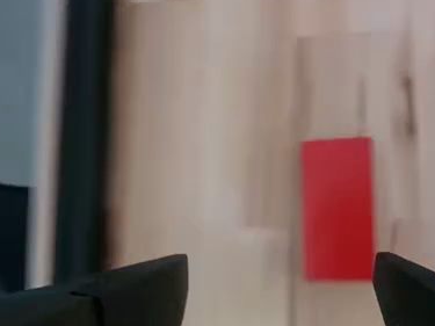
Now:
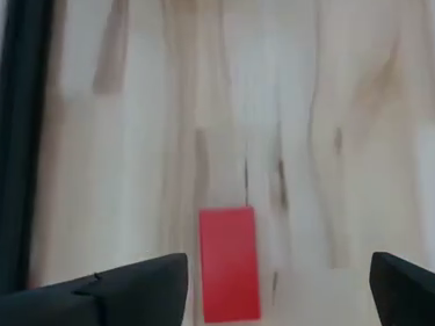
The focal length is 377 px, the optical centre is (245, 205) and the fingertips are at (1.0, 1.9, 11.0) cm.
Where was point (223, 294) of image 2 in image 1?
[328, 245]
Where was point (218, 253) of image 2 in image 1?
[323, 196]
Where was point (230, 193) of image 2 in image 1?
[339, 119]
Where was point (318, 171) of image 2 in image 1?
out of view
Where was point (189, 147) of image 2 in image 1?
[288, 63]
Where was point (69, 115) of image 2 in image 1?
[142, 22]
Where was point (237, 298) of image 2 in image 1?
[344, 252]
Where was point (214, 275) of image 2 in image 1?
[317, 223]
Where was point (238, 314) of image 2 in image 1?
[345, 272]
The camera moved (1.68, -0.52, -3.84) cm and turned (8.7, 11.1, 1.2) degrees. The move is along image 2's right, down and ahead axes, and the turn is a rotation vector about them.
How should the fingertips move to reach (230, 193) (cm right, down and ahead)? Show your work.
Same point in image 1: (339, 119)
Lens distortion: small
Without the rotation = (339, 119) rotated by (-8.7, -11.1, -1.2) degrees = (262, 178)
Parallax in x = 262 - 230 = 32 px
Pixels from centre = 262 - 245 = 17 px
Depth = (focal length * move right - pixels from centre * move ahead) / parallax = (377 * 1.68 - 17 * (-3.84)) / 32 = (633.36 - (-65.28)) / 32 = 698.64 / 32 = 21.8 cm
Right of the camera = (x - centre x) * depth / focal length = (230 - 245) * 21.8 / 377 = -0.9 cm
Down from the camera = (y - centre y) * depth / focal length = (193 - 205) * 21.8 / 377 = -0.7 cm
From the fingertips = (right, down, depth) - fingertips = (-0.9, -0.7, 21.8) - (1.0, 1.9, 11.0) = (-1.9, -2.6, 10.8) cm
Is that point where the fingertips would close? no
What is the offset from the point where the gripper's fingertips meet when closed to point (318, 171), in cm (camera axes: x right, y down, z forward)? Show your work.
Same point in image 1: out of view, so can't triangulate
Depth: about 21.8 cm
Right of the camera = (x - centre x) * depth / focal length = (318 - 245) * 21.8 / 377 = 4.2 cm
Down from the camera = (y - centre y) * depth / focal length = (171 - 205) * 21.8 / 377 = -2.0 cm
From the fingertips = (right, down, depth) - fingertips = (4.2, -2.0, 21.8) - (1.0, 1.9, 11.0) = (3.2, -3.9, 10.8) cm
Is that point where the fingertips would close? no
